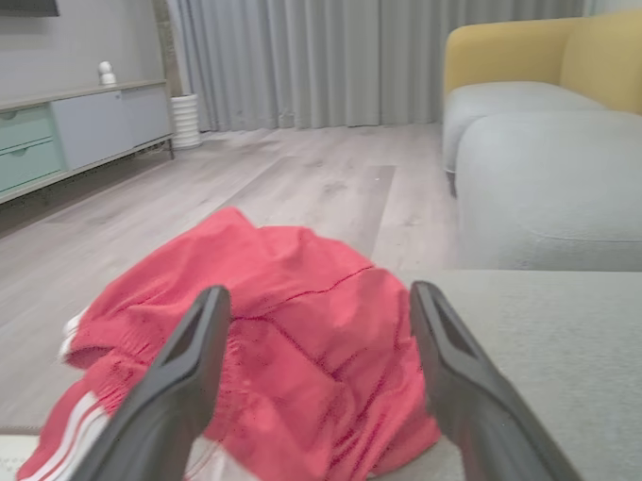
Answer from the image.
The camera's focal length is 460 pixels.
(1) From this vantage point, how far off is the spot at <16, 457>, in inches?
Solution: The spot at <16, 457> sits about 24.1 inches away.
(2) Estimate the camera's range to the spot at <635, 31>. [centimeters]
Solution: It's about 161.3 centimeters away.
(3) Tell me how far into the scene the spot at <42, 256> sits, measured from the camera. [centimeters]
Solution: Its depth is about 162.8 centimeters.
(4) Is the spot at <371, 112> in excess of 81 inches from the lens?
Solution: Yes.
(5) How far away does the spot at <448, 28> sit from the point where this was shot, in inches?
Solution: Looks like 136.7 inches.
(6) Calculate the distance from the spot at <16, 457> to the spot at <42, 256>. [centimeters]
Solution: Looks like 119.3 centimeters.
